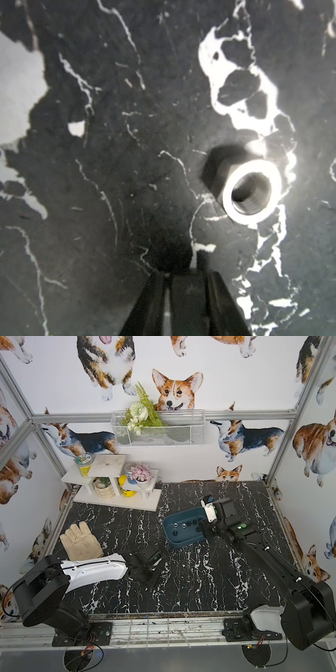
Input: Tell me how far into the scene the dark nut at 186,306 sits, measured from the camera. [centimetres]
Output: It's roughly 8.4 cm from the lens.
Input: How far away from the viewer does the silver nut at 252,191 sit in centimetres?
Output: Around 8.8 cm.
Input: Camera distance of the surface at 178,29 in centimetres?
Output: 7.2 cm.
